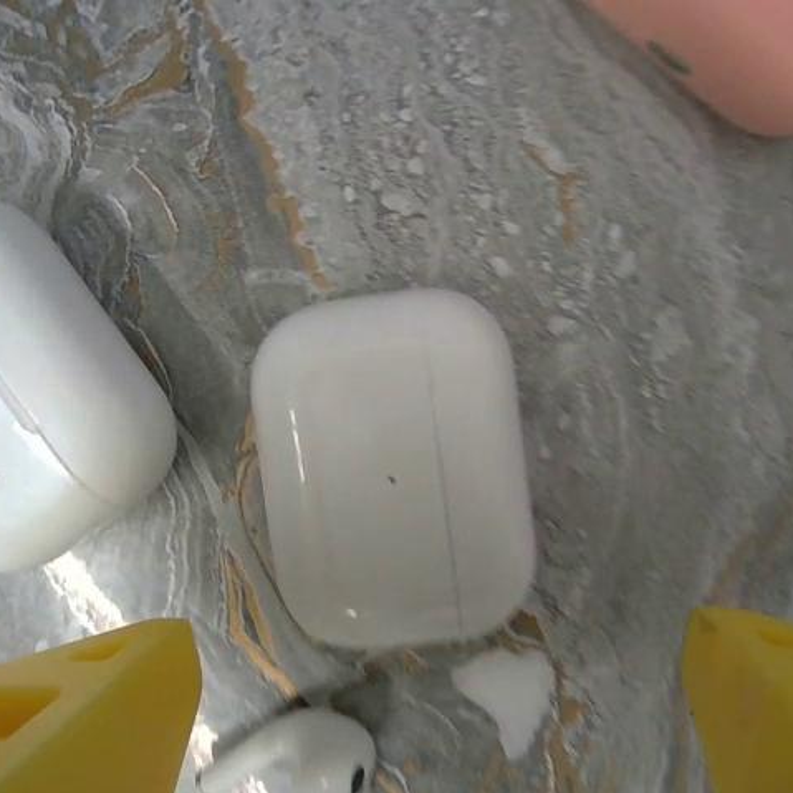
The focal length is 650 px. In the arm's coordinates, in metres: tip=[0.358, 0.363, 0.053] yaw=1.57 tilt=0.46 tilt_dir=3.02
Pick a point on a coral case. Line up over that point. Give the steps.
Coral case: pixel (762, 57)
Spot straight below the gripper: (435, 617)
Gap right in the image ≈ 0.056 m
Gap up in the image ≈ 0.091 m
Image right, in the arm's axes = (cos(yaw), sin(yaw)) = (cos(1.57), sin(1.57)) = (0.001, 1.000)
Image up, in the arm's axes = (-sin(yaw), cos(yaw)) = (-1.000, 0.001)
Move = gap right × image right + gap up × image up = 0.056 × (0.001, 1.000) + 0.091 × (-1.000, 0.001) = (-0.091, 0.056) m
Goal = tip + move = (0.358, 0.363) + (-0.091, 0.056) = (0.267, 0.419) m
Length of the move = √((-0.091)² + 0.056²) = 0.107 m
Already lined up (within 0.02 m)? 0.107 ≥ 0.02, so no
